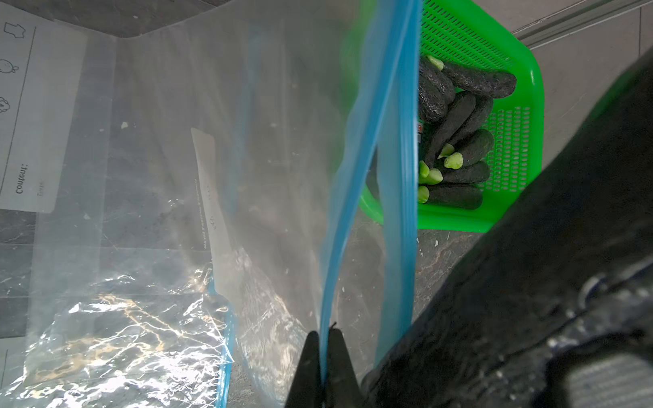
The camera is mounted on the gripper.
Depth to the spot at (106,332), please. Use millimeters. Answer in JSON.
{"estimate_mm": 231}

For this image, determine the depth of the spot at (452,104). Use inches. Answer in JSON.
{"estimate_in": 16.3}

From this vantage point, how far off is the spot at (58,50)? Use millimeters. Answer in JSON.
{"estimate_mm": 211}

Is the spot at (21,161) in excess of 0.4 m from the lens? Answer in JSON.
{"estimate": false}

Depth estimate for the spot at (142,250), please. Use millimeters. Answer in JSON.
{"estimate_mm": 243}

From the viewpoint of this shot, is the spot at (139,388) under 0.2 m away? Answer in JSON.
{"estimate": false}

